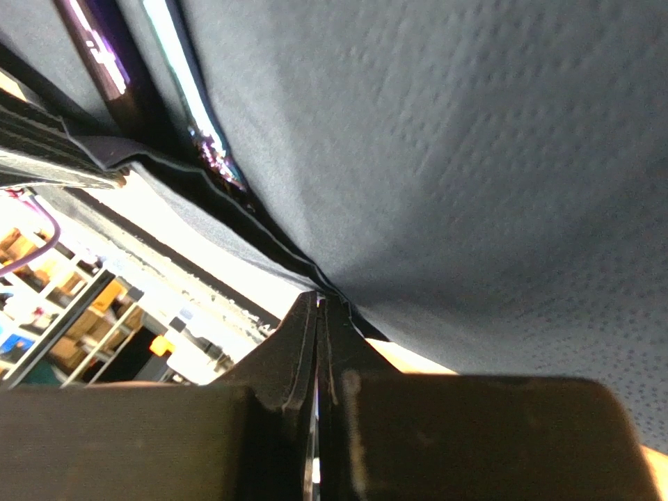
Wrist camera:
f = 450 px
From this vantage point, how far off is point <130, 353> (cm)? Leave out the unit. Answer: 471.0
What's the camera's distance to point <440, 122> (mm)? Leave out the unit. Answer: 63
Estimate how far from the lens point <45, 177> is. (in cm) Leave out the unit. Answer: 15.2
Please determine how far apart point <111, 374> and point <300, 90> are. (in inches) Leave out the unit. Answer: 211.3
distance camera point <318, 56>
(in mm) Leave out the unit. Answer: 66
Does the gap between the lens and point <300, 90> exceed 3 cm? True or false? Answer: true
